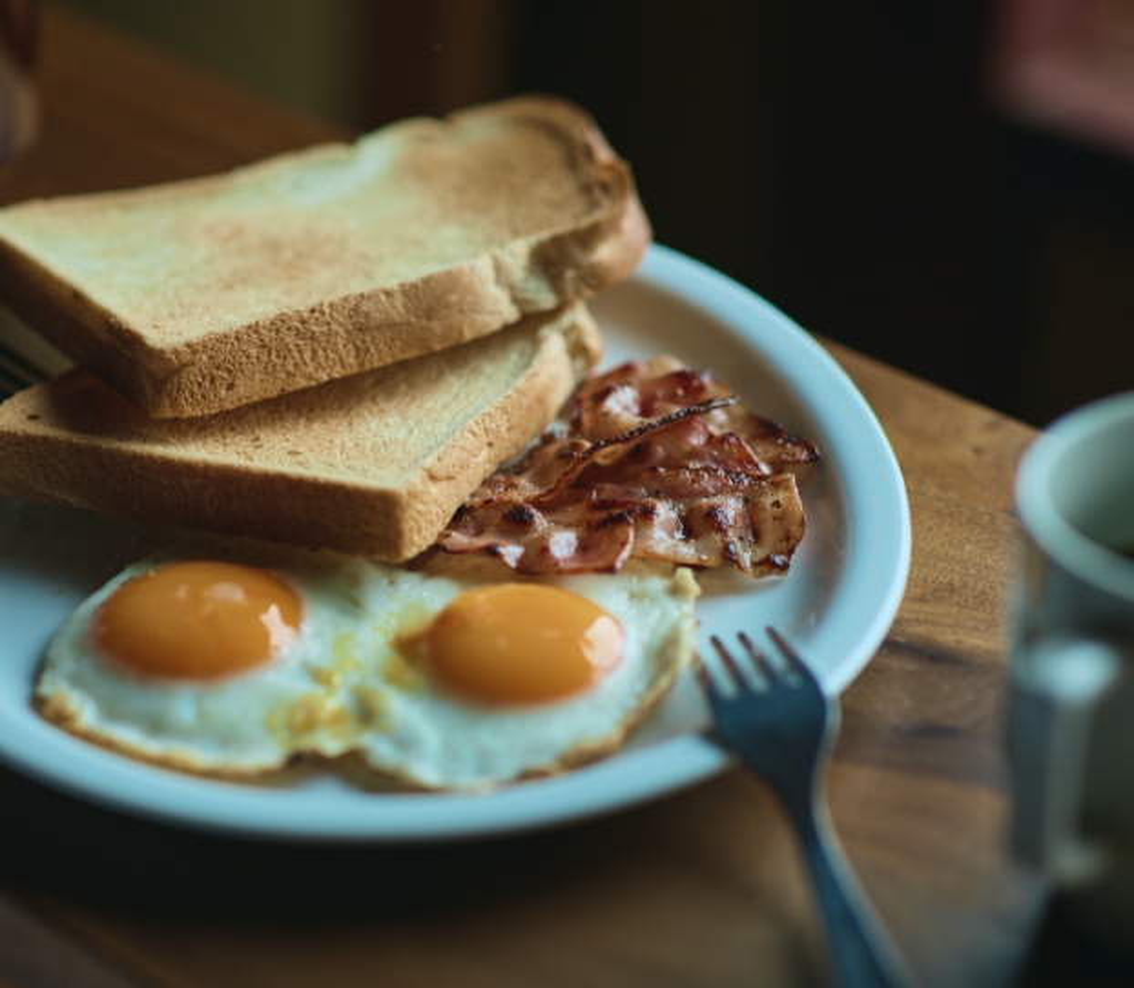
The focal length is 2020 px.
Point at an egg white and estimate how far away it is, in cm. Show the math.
Pixel: (371, 679)
Endpoints: (37, 695), (682, 668)
Apparent size = √((682 − 37)² + (695 − 668)²) = 646 px
Actual size ≈ 12.7 cm
Distance = focal length × actual size ÷ apparent size = 2020 × 12.7 ÷ 646 = 39.7 cm
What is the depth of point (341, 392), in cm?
49.0
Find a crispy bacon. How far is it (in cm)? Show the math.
Pixel: (644, 482)
Endpoints: (458, 511), (815, 456)
Apparent size = √((815 − 458)² + (511 − 456)²) = 361 px
Actual size ≈ 8.2 cm
Distance = focal length × actual size ÷ apparent size = 2020 × 8.2 ÷ 361 = 45.9 cm
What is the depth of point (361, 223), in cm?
54.5
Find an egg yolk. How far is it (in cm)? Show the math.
Pixel: (197, 620)
Endpoints: (93, 629), (301, 611)
Apparent size = √((301 − 93)² + (629 − 611)²) = 209 px
Actual size ≈ 4.2 cm
Distance = focal length × actual size ÷ apparent size = 2020 × 4.2 ÷ 209 = 40.6 cm
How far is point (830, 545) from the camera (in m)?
0.45
